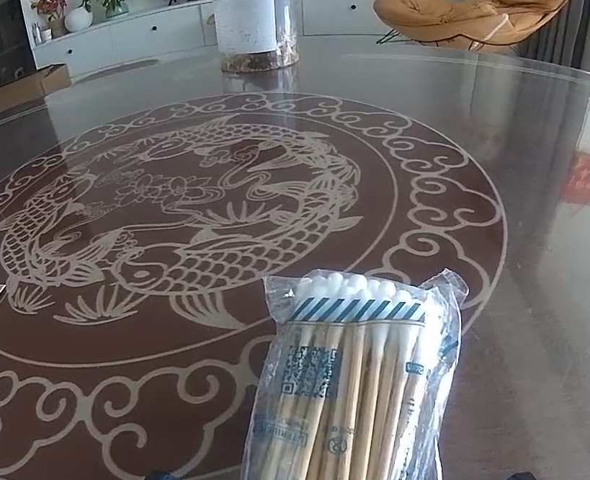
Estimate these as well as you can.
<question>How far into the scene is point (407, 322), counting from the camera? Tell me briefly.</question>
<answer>Around 10.7cm.</answer>
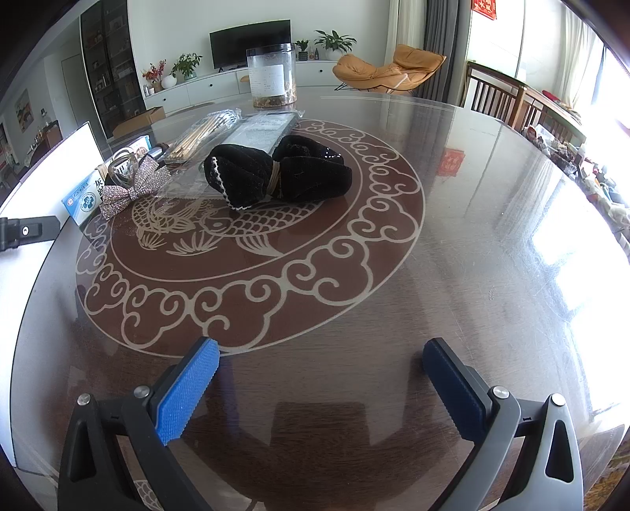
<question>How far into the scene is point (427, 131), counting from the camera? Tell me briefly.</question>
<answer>Around 29.0cm.</answer>
